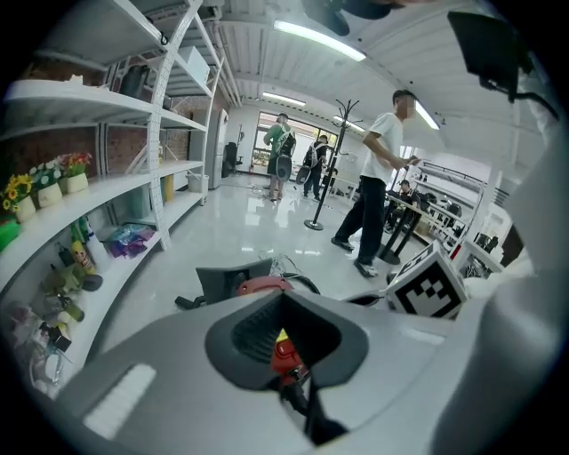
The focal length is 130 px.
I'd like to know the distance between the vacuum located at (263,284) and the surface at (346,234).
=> 1.34 m
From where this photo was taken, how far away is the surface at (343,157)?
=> 4.45 m
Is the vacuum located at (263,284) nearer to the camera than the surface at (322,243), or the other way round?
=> the vacuum located at (263,284)
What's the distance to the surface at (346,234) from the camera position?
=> 1.45 m
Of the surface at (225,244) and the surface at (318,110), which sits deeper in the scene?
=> the surface at (318,110)
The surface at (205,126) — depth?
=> 1.20 m
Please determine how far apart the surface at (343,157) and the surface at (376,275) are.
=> 4.74 m
